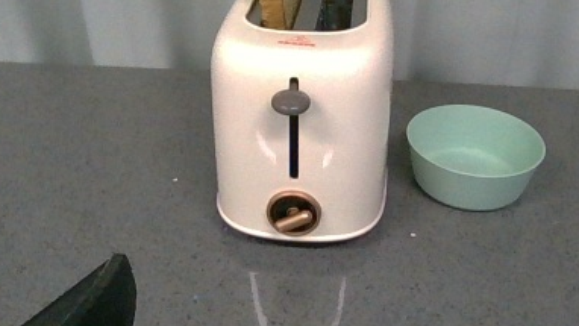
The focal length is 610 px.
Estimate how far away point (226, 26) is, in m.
0.425
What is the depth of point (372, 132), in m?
0.414
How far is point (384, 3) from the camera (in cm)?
47.8
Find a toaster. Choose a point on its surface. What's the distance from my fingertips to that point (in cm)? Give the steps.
Where the fingertips would meet: at (369, 280), depth ~ 10.2 cm
Toaster: at (302, 94), depth ~ 38.0 cm
Ahead = object depth - fingertip depth = 38.0 - 10.2 = 27.8 cm
Right of the fingertips ~ -1.7 cm
Down from the fingertips ~ -5.8 cm
Distance = sqrt(ahead**2 + right**2 + down**2) = sqrt(27.8**2 + (-1.7)**2 + (-5.8)**2) = 28.4 cm
